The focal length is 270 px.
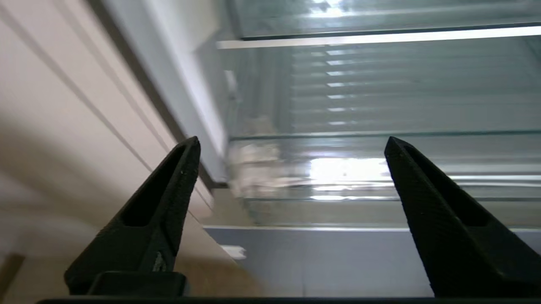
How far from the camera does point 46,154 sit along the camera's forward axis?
0.41 meters

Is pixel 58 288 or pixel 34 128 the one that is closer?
pixel 34 128

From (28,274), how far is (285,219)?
1.36 meters

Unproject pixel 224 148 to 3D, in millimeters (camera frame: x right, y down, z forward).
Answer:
(-61, -6, 361)

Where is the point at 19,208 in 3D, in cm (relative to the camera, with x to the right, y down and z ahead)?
(-55.1, 12.2, 60.6)

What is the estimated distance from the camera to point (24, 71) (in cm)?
27.0

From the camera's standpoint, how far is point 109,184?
1.598 ft

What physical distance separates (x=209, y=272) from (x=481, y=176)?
39.02 inches

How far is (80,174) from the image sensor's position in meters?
0.46

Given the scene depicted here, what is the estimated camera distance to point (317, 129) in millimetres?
375

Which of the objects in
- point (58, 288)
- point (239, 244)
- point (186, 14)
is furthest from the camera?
point (58, 288)

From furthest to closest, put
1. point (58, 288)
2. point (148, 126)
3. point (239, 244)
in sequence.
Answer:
point (58, 288), point (239, 244), point (148, 126)

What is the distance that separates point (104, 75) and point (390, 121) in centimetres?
34.0

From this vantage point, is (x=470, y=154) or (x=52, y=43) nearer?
(x=52, y=43)

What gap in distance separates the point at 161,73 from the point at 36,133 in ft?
0.81

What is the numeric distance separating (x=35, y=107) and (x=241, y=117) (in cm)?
23.6

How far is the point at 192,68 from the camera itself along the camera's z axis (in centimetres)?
25.3

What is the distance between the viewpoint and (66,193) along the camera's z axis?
0.53 metres

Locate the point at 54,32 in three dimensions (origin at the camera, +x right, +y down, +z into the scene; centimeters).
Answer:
(-18.1, -10.1, 23.1)

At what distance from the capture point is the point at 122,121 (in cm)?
33.7

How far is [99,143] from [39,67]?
0.439 ft

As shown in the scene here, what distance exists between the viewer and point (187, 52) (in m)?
0.24

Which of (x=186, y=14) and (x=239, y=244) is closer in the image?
(x=186, y=14)
